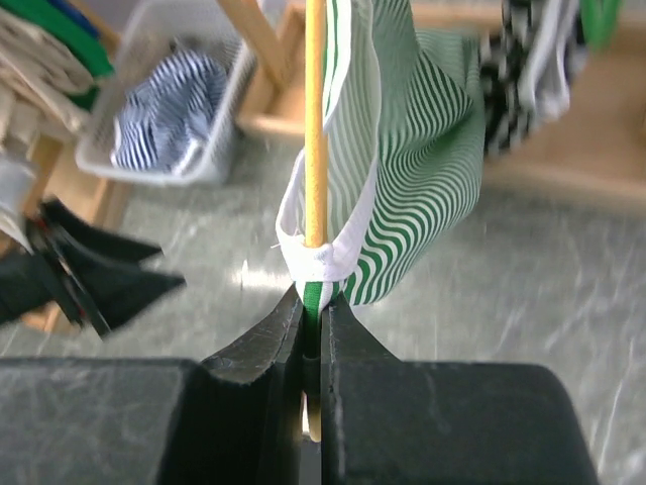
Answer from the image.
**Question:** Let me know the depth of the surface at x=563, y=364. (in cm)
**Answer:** 44.2 cm.

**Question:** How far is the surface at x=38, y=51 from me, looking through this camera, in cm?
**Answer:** 52.5 cm.

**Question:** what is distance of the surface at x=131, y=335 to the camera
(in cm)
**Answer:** 63.3 cm.

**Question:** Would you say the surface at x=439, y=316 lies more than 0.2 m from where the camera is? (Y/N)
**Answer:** Y.

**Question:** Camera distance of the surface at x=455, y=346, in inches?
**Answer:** 19.0 in.

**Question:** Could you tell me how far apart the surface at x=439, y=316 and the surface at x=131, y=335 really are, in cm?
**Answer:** 48.0 cm.

